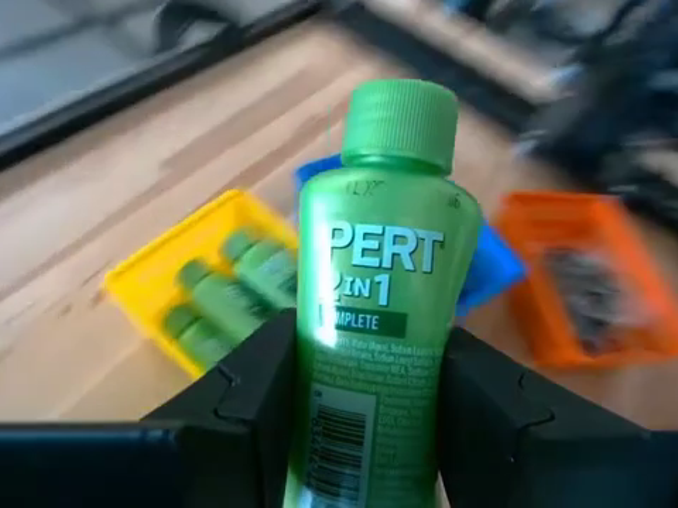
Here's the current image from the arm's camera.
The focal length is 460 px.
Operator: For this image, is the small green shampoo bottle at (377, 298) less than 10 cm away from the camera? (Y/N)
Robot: Y
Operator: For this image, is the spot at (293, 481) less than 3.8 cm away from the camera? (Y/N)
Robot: N
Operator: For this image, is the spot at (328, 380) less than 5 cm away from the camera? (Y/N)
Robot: N
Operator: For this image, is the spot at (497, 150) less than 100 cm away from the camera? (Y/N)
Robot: Y
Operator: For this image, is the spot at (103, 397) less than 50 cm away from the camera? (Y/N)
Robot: Y
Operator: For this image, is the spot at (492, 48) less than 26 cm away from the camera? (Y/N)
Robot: N
